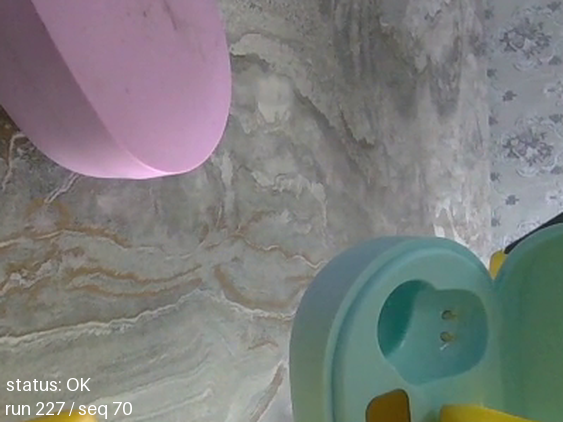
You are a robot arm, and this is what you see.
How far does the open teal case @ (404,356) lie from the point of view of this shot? About 9.4 centimeters.
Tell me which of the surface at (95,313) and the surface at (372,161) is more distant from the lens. The surface at (372,161).
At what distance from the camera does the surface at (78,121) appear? About 8.2 centimeters.
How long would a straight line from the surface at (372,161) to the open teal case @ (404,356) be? About 17.1 centimeters.
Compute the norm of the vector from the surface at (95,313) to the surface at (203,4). About 6.3 centimeters.
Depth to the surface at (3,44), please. About 7.7 centimeters.
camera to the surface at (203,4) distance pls About 10.0 centimeters.
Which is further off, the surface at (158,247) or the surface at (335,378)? The surface at (158,247).
